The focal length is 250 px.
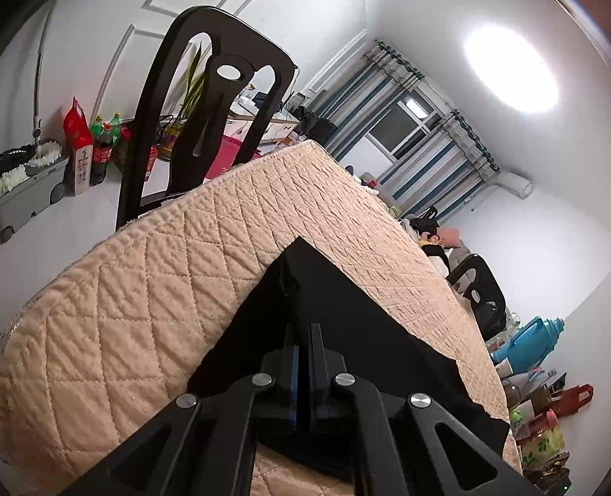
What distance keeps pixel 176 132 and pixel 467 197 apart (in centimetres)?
471.4

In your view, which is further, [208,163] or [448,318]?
[208,163]

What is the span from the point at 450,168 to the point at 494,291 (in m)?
3.86

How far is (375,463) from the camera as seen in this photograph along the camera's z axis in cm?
3.7

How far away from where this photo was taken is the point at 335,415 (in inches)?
2.31

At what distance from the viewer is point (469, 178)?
3703 millimetres

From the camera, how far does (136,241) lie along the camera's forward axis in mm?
117

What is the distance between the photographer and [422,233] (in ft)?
10.85

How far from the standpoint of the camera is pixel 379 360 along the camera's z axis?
0.19 meters

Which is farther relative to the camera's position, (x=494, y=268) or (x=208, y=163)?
(x=494, y=268)

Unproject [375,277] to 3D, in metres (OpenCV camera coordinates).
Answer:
(0.094, 0.039, 0.315)

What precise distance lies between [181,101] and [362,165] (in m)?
3.45

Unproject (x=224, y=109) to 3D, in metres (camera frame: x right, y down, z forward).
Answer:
(-0.175, -0.311, 0.457)

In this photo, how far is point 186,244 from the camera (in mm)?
143

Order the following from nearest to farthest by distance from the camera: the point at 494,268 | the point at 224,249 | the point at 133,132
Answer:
the point at 224,249 → the point at 133,132 → the point at 494,268

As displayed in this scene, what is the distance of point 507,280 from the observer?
2180mm

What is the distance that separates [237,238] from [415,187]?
4549 millimetres

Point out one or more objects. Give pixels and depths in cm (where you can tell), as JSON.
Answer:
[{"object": "mop bucket", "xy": [22, 179]}, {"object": "beige quilted table cover", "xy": [145, 291], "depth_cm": 10.5}]
